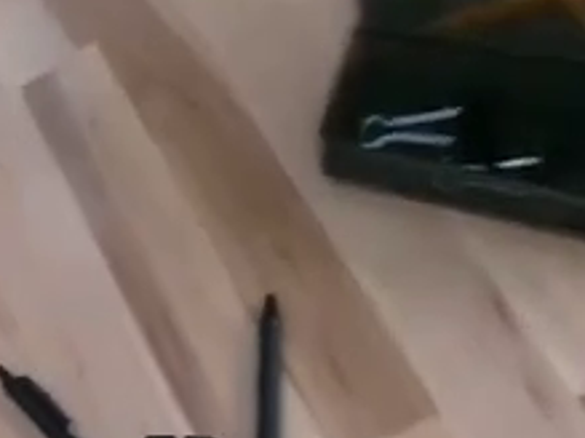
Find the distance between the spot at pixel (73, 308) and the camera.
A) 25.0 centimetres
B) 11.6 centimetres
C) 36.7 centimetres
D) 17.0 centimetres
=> C
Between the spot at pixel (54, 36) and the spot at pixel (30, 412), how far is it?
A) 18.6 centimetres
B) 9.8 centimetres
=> A
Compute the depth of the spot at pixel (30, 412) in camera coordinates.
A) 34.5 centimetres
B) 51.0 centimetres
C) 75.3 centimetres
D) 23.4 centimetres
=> A
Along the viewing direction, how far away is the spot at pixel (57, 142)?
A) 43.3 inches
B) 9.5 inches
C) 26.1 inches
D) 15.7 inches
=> D
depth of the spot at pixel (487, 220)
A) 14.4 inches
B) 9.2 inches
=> A
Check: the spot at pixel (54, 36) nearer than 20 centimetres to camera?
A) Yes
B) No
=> B
